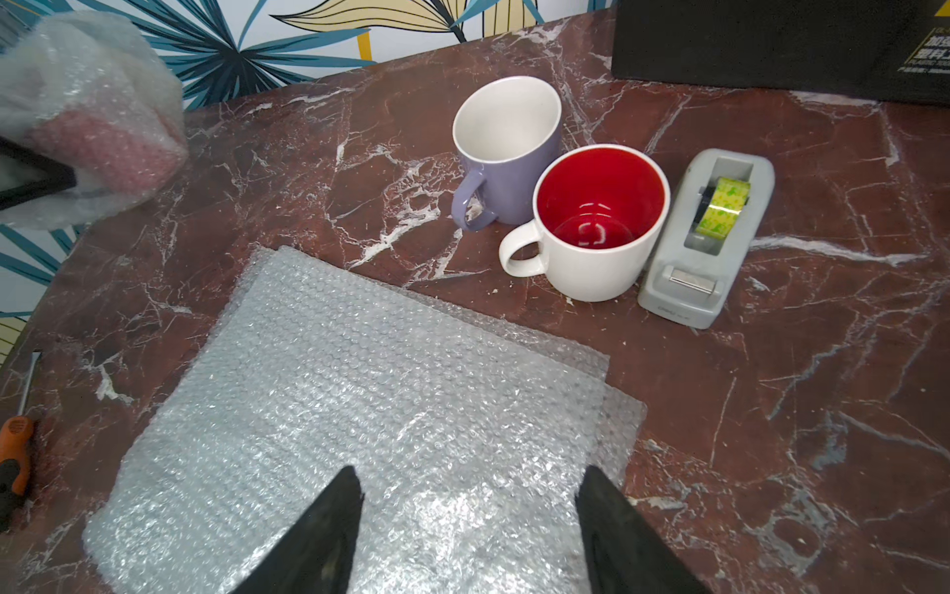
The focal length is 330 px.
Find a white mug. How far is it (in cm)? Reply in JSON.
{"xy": [601, 190], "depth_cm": 26.1}
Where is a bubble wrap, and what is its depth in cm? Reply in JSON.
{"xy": [334, 374], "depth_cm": 31.2}
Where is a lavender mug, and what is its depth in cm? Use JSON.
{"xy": [506, 126], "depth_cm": 30.8}
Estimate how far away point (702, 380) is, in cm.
23.8
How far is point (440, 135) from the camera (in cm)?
40.4
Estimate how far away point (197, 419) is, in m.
0.332
